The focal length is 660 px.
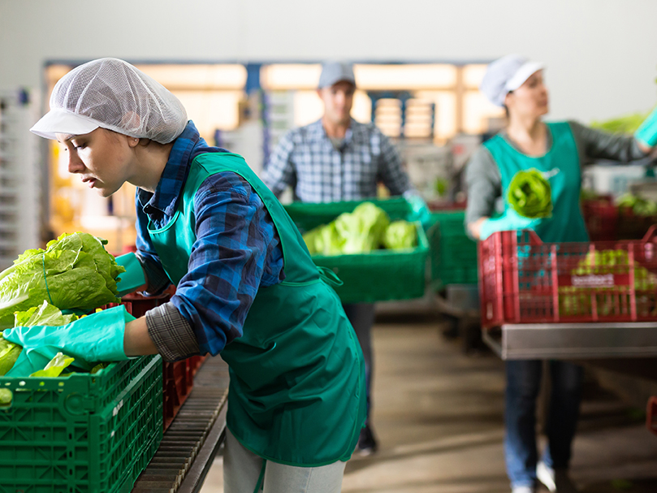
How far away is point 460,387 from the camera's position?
4.62 metres

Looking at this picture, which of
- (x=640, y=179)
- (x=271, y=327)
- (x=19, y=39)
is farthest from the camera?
(x=19, y=39)

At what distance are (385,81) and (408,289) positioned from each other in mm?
7781

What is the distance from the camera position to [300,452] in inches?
55.3

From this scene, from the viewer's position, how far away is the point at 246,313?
1.17 m

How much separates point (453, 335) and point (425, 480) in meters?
3.12

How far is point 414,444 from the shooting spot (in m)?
3.59

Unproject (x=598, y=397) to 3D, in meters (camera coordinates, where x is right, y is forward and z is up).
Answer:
(1.76, 4.41, -0.99)

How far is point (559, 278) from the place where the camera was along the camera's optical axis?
2.46m

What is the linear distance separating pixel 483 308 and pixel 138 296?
1.47 m

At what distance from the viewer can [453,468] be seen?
3293 millimetres

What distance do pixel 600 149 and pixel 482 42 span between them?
23.7 feet

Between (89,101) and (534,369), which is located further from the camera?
(534,369)

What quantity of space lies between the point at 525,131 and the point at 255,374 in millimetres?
1879

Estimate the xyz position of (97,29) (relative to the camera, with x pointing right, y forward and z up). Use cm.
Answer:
(-327, 925, 307)

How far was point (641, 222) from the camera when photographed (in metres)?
3.88

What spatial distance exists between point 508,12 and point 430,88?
1476mm

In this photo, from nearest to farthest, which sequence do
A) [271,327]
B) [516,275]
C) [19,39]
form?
[271,327] → [516,275] → [19,39]

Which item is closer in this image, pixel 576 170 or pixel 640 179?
pixel 576 170

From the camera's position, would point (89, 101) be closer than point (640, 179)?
Yes

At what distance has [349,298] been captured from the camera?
8.86ft

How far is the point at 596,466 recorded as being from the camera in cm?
329

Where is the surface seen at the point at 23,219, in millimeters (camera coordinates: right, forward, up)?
(-3581, 7624, 314)
